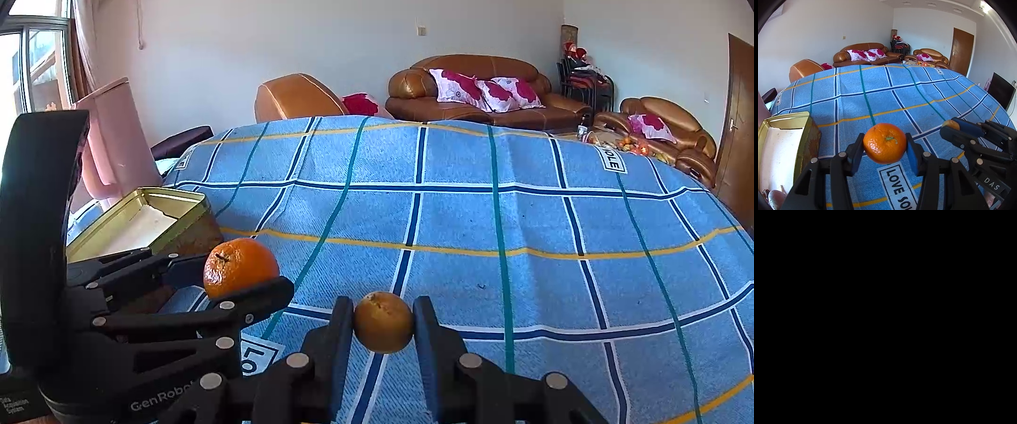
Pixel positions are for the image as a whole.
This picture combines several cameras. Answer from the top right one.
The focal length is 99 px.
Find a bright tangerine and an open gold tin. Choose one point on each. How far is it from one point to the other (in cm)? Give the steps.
Bright tangerine: at (885, 143), depth ≈ 8.7 cm
Open gold tin: at (806, 129), depth ≈ 11.4 cm
Difference in the image plane ≈ 11.9 cm
Depth difference = 11.4 − 8.7 = 2.7 cm
Distance = √(difference in the image plane² + depth difference²) = √(11.9² + 2.7²) = 12.2 cm
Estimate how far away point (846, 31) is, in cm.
188.6
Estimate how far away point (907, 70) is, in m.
0.299
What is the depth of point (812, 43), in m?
1.368
